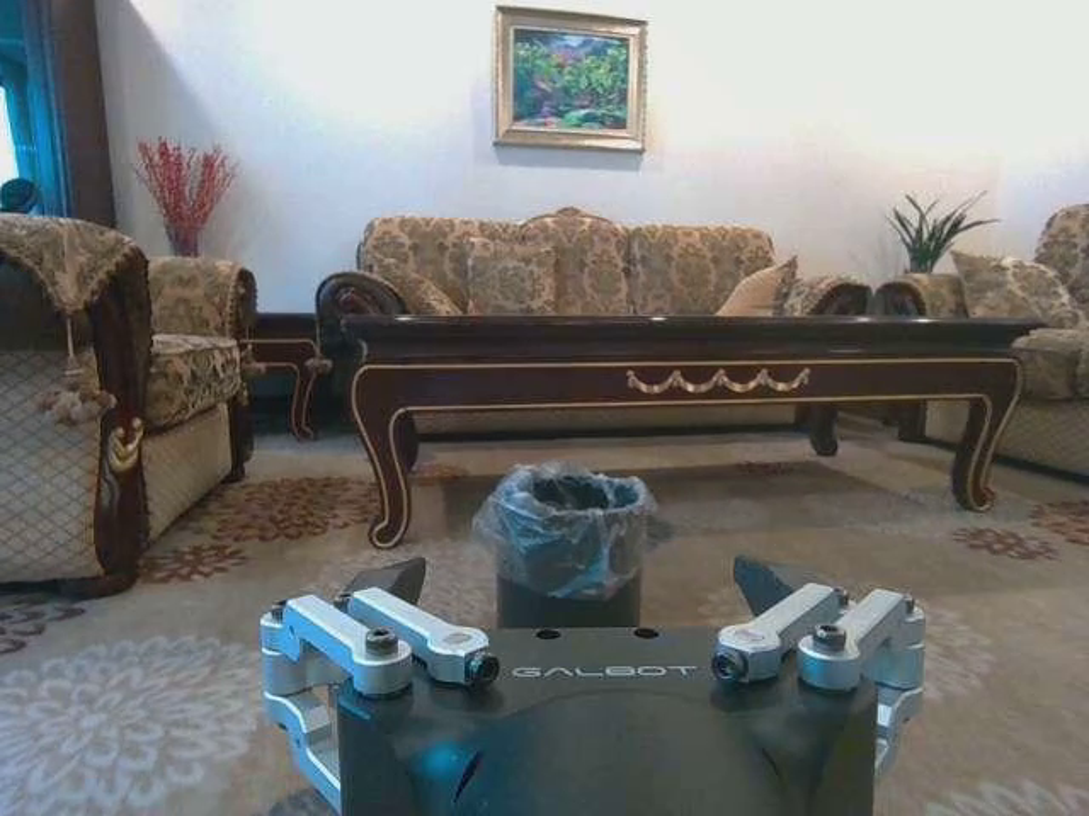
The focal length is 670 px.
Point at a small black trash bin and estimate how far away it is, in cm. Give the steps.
Position in the image: (562, 526)
Endpoints: (489, 544), (645, 544)
Size in the image = 645 - 489 = 156 px
Real size ~ 22.3 cm
Distance from the camera = focal length * real size / size in the image = 670 * 22.3 / 156 = 95.8 cm
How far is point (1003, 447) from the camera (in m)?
2.29
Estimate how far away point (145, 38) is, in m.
3.08
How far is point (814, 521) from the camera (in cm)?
171.8
